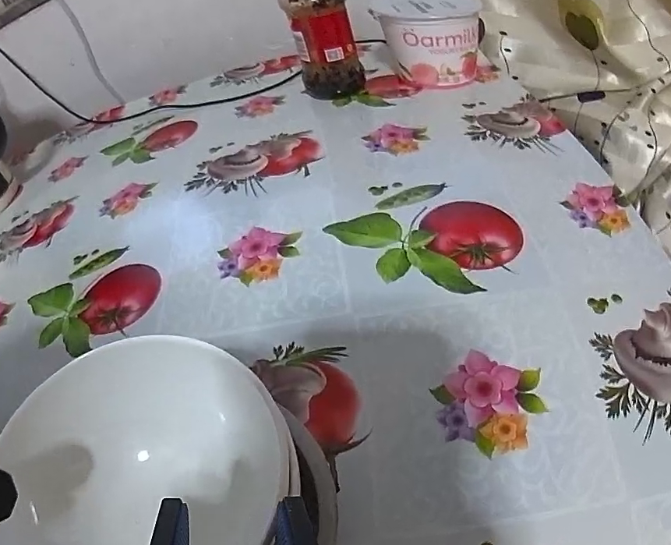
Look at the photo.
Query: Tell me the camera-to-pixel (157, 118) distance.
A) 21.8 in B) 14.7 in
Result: A)
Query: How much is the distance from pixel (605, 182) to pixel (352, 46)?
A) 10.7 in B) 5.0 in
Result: A)
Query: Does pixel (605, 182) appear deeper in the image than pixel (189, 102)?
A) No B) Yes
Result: A)
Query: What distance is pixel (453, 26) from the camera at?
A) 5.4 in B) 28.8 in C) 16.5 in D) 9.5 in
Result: C)
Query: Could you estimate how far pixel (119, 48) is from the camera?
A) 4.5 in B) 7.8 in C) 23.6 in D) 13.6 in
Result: C)
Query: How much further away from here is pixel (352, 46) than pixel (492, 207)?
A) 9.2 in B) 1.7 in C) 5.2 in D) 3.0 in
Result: C)
